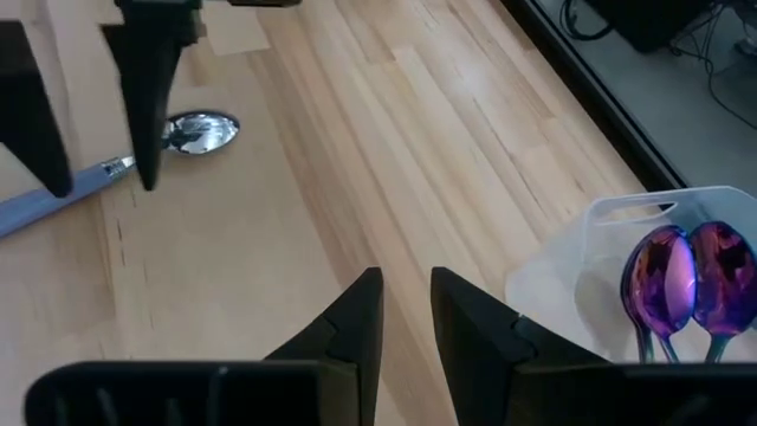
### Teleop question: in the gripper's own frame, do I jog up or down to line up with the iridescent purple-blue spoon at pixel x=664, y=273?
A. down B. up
A

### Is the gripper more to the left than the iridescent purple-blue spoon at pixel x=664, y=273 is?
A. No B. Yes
B

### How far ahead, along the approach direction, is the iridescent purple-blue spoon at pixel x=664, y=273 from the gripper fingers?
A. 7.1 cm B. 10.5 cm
B

